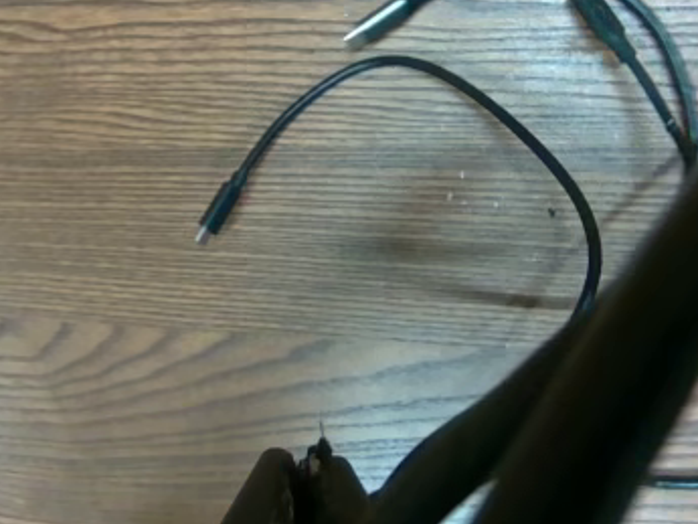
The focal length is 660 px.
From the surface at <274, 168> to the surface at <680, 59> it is 17.7 cm.
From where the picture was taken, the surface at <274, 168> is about 30.7 cm away.
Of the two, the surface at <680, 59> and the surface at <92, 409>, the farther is the surface at <92, 409>.
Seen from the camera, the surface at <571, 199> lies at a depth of 28.7 cm.
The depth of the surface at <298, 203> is 30.8 cm.
